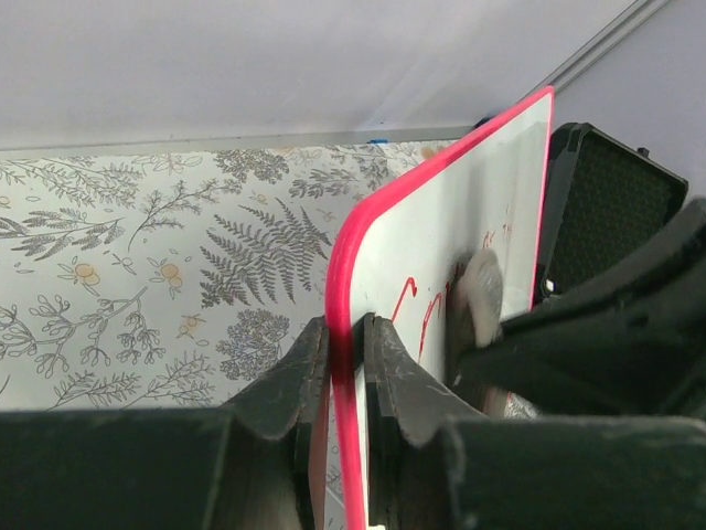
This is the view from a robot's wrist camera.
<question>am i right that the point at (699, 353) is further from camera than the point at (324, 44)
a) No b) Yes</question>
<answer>a</answer>
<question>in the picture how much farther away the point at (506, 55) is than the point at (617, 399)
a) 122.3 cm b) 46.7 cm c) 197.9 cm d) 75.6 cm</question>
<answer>b</answer>
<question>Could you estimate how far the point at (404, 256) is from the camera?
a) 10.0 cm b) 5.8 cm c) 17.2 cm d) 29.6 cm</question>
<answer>c</answer>
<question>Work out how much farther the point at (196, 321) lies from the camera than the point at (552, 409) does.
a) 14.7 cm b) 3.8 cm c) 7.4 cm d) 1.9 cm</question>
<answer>a</answer>
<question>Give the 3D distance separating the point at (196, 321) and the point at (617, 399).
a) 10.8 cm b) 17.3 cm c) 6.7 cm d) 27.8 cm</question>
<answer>d</answer>
